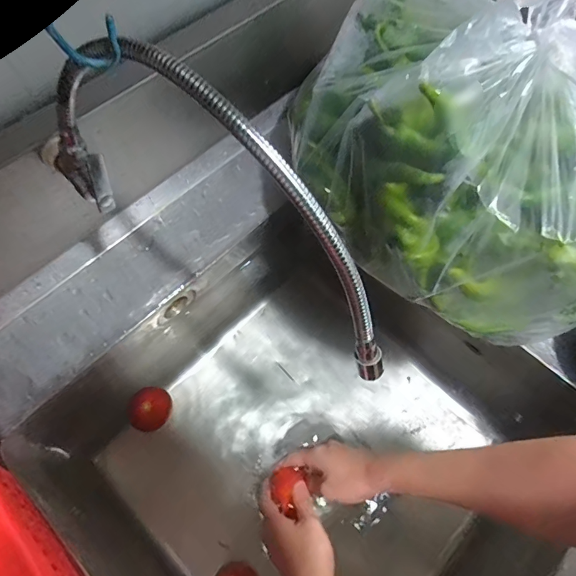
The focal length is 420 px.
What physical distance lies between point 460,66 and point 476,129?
5.2cm

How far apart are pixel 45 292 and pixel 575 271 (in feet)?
1.872

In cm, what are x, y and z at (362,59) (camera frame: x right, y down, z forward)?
(8.1, -25.0, 46.2)

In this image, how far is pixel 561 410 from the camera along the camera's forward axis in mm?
539

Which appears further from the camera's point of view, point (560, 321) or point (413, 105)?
point (560, 321)

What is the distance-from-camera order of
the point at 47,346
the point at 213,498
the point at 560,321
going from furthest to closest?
the point at 213,498 > the point at 47,346 > the point at 560,321

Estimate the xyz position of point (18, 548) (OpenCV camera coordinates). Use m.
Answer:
(-0.171, 0.166, 0.269)

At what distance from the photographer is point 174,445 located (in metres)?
0.653

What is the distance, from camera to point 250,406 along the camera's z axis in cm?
69.3

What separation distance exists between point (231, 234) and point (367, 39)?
283 millimetres

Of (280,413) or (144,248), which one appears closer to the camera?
(144,248)

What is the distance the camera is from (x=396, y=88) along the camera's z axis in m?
0.385

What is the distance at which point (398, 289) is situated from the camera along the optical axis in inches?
18.08

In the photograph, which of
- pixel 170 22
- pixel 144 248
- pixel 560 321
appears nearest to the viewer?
pixel 560 321

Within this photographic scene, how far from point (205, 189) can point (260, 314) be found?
0.824 ft

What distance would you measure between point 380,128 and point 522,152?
0.132m

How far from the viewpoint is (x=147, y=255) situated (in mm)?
552

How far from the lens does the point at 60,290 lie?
20.70 inches

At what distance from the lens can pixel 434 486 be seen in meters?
0.406

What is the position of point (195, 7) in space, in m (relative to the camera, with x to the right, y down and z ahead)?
(-0.198, -0.604, 0.911)

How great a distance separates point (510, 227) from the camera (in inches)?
14.25

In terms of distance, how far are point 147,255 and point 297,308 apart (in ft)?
0.971

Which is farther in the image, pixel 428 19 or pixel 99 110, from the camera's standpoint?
pixel 99 110
